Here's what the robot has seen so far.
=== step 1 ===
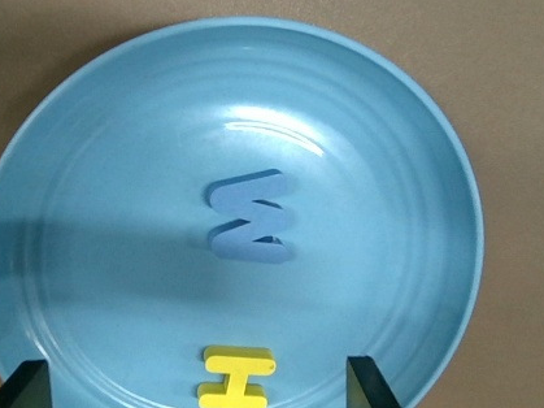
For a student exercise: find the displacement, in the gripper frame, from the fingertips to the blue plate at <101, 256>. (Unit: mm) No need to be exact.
Left 42 mm, up 25 mm, forward 43 mm
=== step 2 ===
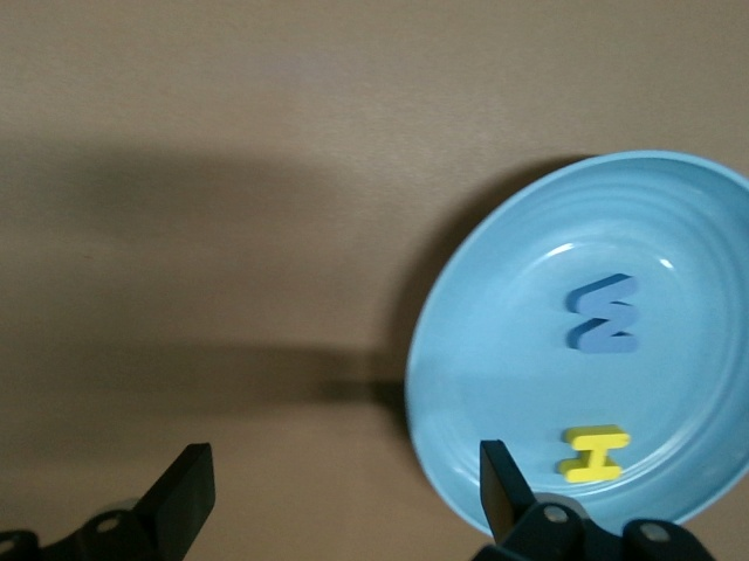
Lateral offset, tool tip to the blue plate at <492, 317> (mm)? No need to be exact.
Right 65 mm
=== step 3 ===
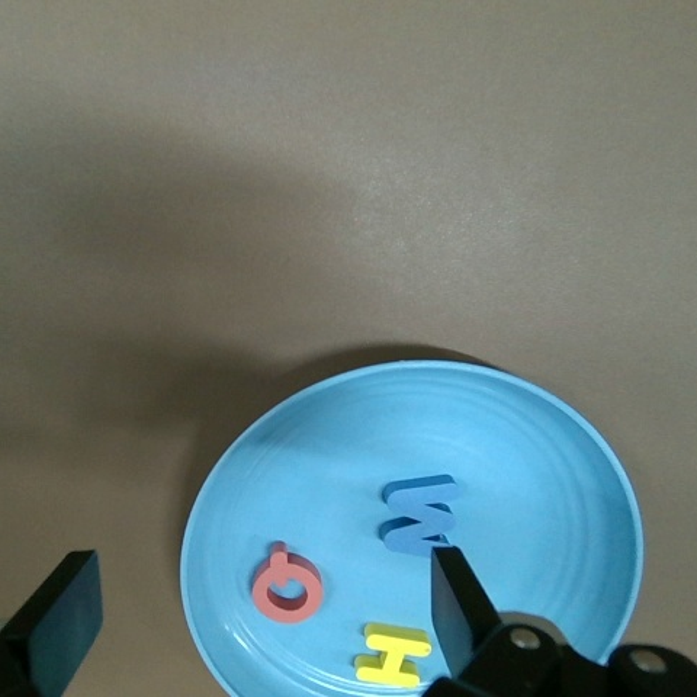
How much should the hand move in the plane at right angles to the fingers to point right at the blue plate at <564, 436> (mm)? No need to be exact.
Right 120 mm, up 16 mm
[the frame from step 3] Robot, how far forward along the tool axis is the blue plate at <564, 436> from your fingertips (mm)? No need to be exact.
71 mm
